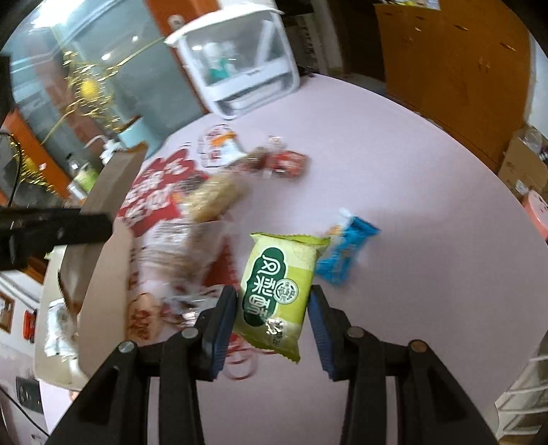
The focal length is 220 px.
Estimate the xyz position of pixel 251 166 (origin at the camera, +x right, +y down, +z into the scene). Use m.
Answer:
(-0.036, -0.089, 0.340)

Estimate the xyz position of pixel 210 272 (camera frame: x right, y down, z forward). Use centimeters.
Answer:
(-8.0, 6.3, 26.4)

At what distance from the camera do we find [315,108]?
0.452 m

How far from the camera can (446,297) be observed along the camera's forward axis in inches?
6.29

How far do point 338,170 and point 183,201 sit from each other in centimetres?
24.3

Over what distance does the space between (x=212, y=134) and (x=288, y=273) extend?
0.509 metres

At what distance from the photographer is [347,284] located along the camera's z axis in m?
0.207

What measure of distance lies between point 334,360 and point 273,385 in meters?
0.149

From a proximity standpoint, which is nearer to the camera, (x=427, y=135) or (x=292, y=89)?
(x=427, y=135)

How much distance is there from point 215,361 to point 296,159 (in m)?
0.284

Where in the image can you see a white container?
(242, 59)

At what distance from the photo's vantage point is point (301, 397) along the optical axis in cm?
15.0

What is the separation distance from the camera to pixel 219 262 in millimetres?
270

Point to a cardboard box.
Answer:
[99,259]

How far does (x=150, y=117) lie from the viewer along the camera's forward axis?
61.1 cm

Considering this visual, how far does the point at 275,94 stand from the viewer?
1.751ft

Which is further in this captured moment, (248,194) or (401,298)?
(248,194)

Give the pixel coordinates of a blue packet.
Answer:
(346, 256)

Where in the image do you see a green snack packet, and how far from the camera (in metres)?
[278,292], 0.106 metres

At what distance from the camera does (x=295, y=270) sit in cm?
11.0
